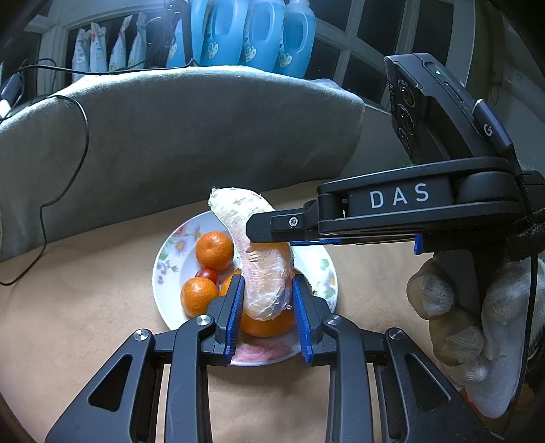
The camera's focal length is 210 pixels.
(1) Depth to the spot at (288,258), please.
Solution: The spot at (288,258) sits about 5.2 in away.
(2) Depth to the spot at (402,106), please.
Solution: The spot at (402,106) sits about 3.9 in away.
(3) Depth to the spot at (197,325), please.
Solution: The spot at (197,325) sits about 3.0 in away.
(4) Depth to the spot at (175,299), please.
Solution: The spot at (175,299) sits about 6.6 in away.
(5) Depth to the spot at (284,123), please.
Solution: The spot at (284,123) sits about 11.0 in away.
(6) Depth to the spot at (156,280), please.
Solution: The spot at (156,280) sits about 6.6 in away.
